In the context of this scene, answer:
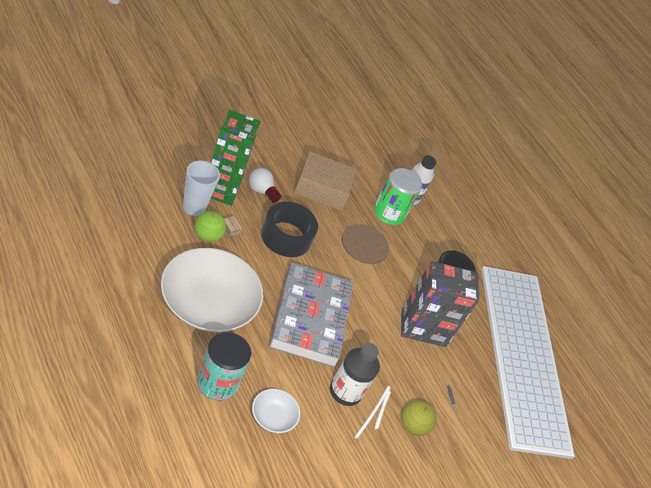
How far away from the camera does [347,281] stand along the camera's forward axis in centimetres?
175.1

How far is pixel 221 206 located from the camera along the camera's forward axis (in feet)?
5.980

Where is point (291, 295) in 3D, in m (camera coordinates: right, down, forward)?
(-0.065, 0.099, 1.688)

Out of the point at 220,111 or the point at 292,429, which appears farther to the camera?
the point at 220,111

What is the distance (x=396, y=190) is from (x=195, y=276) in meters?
0.467

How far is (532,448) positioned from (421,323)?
12.17 inches

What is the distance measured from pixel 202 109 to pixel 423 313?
0.710 metres

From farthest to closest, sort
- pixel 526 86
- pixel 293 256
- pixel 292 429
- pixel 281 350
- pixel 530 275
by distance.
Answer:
1. pixel 526 86
2. pixel 530 275
3. pixel 293 256
4. pixel 281 350
5. pixel 292 429

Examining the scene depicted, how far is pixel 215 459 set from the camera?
1.461 m

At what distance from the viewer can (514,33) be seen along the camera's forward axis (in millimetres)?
2590

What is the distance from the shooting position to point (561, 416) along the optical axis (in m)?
1.709

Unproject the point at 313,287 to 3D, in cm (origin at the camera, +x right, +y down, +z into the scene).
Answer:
(-2.3, 8.5, 171.7)

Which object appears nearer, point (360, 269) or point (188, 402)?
point (188, 402)

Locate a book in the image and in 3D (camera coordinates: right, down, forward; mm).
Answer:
(312, 315), at (-25, 135, 1672)

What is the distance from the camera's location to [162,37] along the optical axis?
211.2cm

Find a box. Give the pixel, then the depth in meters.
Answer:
(439, 304), 1.657 meters

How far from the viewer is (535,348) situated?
1.802 meters

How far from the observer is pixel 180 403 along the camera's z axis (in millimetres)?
1508

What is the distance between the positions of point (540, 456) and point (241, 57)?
116.0cm
